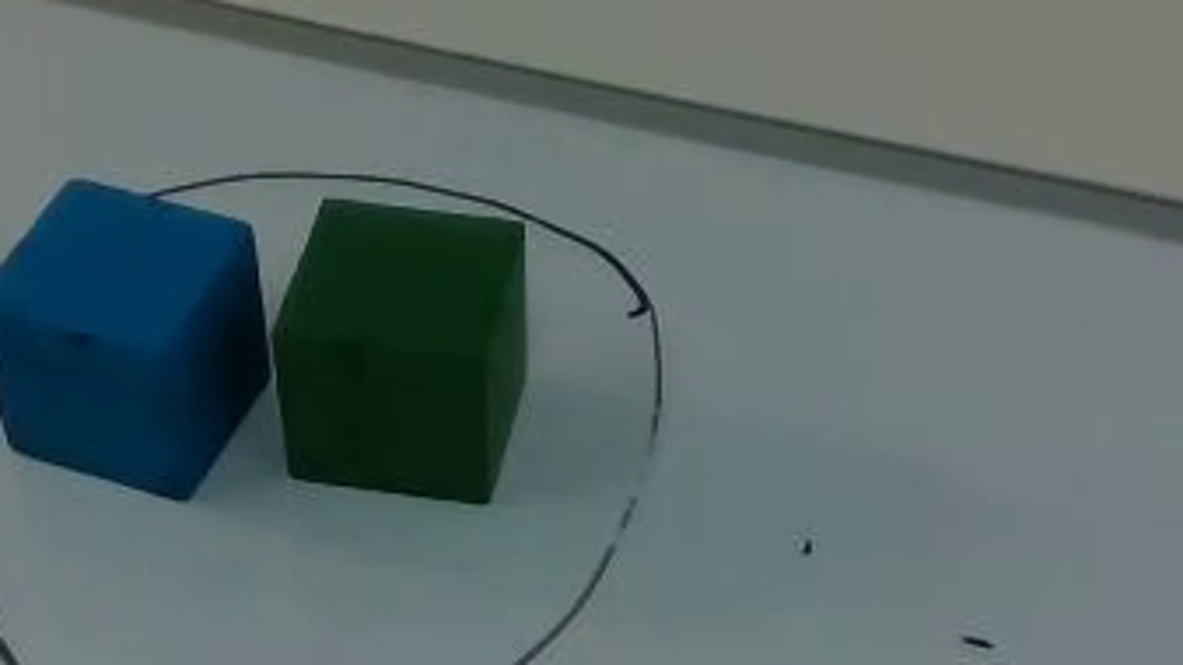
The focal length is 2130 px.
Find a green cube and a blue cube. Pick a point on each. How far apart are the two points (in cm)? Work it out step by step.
Green cube: at (407, 341), depth ≈ 47.0 cm
Blue cube: at (124, 334), depth ≈ 47.7 cm
Offset across the image ≈ 6.3 cm
Depth offset = 47.7 - 47.0 = 0.7 cm
Straight-line distance = √(offset across the image² + depth offset²) = √(6.3² + 0.7²) = 6.3 cm
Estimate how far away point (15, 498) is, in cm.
51.7
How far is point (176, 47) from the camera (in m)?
0.64
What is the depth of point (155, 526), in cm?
51.0
